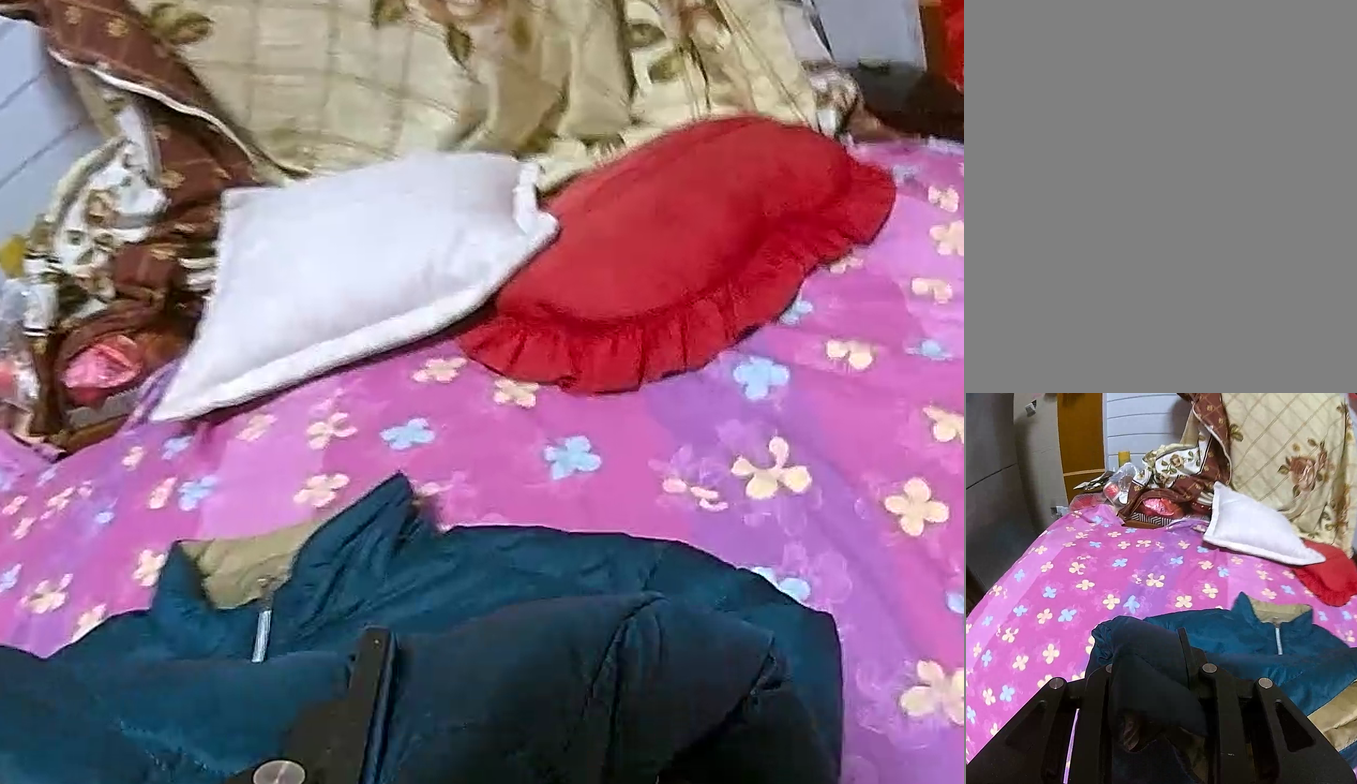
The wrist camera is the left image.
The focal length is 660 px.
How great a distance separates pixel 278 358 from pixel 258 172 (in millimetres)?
384

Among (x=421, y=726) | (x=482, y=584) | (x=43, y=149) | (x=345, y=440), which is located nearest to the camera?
(x=421, y=726)

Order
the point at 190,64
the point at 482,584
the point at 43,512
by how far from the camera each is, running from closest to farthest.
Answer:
the point at 482,584 → the point at 43,512 → the point at 190,64

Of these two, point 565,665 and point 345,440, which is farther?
point 345,440

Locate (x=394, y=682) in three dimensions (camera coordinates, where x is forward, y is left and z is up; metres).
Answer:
(0.086, 0.012, -0.040)

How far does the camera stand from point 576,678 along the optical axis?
82 millimetres

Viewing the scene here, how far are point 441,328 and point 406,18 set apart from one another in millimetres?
449

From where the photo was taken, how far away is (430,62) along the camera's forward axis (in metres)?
0.774

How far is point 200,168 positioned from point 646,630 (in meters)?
0.912

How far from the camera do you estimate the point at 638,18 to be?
0.737 m

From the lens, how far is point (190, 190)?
0.828 meters

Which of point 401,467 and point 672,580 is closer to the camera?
point 672,580

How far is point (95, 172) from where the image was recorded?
83.2 cm

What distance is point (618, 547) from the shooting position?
1.074 feet

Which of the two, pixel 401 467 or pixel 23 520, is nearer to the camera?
pixel 401 467

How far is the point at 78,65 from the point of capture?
0.691 metres

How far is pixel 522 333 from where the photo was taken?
52.6 cm

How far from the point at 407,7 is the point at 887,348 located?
676 mm

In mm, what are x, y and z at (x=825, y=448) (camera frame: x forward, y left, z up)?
(362, -209, -28)

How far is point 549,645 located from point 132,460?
0.667 m

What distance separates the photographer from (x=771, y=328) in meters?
0.457

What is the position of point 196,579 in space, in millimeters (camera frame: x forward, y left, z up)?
(414, 198, -126)

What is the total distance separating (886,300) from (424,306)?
388 mm
